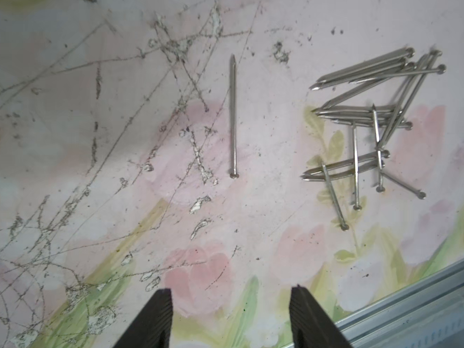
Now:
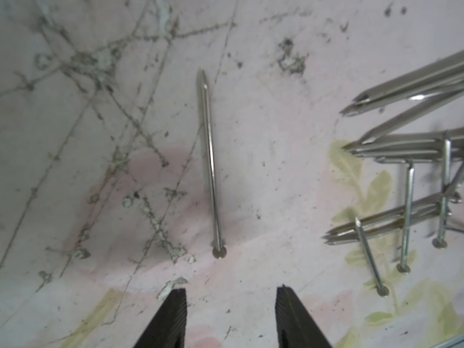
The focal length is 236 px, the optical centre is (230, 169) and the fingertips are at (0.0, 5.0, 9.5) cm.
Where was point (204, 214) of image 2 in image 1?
[226, 148]
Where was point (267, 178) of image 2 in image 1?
[265, 126]
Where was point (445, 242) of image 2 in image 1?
[384, 188]
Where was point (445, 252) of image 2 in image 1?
[387, 200]
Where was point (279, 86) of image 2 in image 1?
[274, 68]
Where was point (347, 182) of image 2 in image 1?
[315, 136]
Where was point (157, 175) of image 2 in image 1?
[201, 117]
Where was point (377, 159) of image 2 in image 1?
[333, 120]
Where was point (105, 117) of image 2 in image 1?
[178, 77]
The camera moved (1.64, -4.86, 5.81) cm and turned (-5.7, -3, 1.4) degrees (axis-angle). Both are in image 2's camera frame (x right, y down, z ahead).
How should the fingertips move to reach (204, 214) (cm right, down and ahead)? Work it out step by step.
Same point in image 1: (226, 148)
Lens distortion: small
With the camera's turn undone = (226, 148) rotated by (5.7, 3, -1.4) degrees = (238, 124)
Shift in y = 124 - 214 = -90 px
Pixels from centre = 124 - 169 = -45 px
Depth = (focal length × move down - pixels from centre × move ahead) / shift = (236 × (-4.86) - (-45) × 5.81) / (-90) = (-1146.96 - (-261.45)) / (-90) = -885.51 / (-90) = 9.8 cm
Right of the camera = (x - centre x) × depth / focal length = (204 - 230) × 9.8 / 236 = -1.1 cm
Down from the camera = (y - centre y) × depth / focal length = (214 - 169) × 9.8 / 236 = 1.9 cm
Offset = (right, down, depth) - fingertips = (-1.1, 1.9, 9.8) - (0.0, 5.0, 9.5) = (-1.1, -3.1, 0.3) cm
If I closed now, would that point be between the fingertips? no
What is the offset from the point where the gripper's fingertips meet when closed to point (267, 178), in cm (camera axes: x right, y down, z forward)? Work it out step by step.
Same point in image 1: (265, 126)
Lens distortion: small
With the camera's turn undone = (265, 126) rotated by (5.7, 3, -1.4) degrees = (277, 100)
Shift in y = 100 - 178 = -78 px
Pixels from centre = 100 - 169 = -69 px
Depth = (focal length × move down - pixels from centre × move ahead) / shift = (236 × (-4.86) - (-69) × 5.81) / (-78) = (-1146.96 - (-400.89)) / (-78) = -746.07 / (-78) = 9.6 cm
Right of the camera = (x - centre x) × depth / focal length = (267 - 230) × 9.6 / 236 = 1.5 cm
Down from the camera = (y - centre y) × depth / focal length = (178 - 169) × 9.6 / 236 = 0.4 cm
Offset = (right, down, depth) - fingertips = (1.5, 0.4, 9.6) - (0.0, 5.0, 9.5) = (1.5, -4.6, 0.1) cm
If I closed now, would that point be between the fingertips? no
